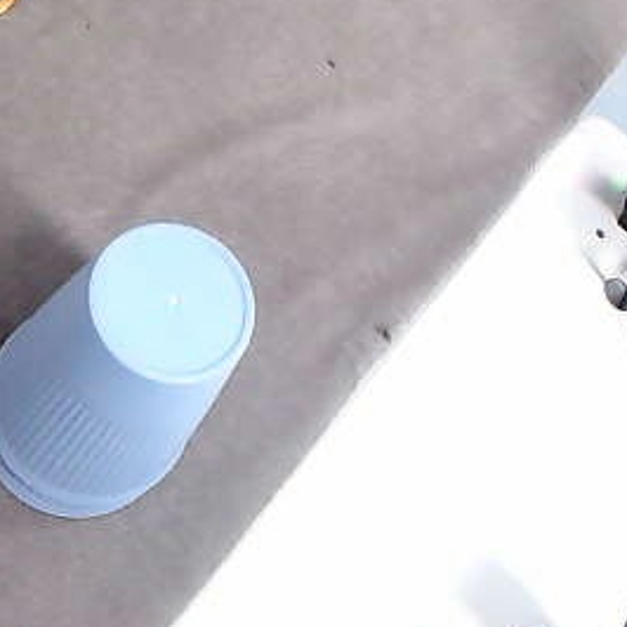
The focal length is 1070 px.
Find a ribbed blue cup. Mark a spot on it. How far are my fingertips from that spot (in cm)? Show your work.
Where the fingertips would meet: pixel (323, 430), depth ≈ 12.3 cm
Ribbed blue cup: pixel (95, 397), depth ≈ 35.3 cm
Forward = object depth - fingertip depth = 35.3 - 12.3 = 23.0 cm
Right of the fingertips ≈ -7.3 cm
Down from the fingertips ≈ 4.4 cm
Distance = √(forward² + right² + down²) = √(23.0² + (-7.3)² + 4.4²) = 24.5 cm
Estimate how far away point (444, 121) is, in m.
0.62
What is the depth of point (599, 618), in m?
0.51
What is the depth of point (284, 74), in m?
0.58
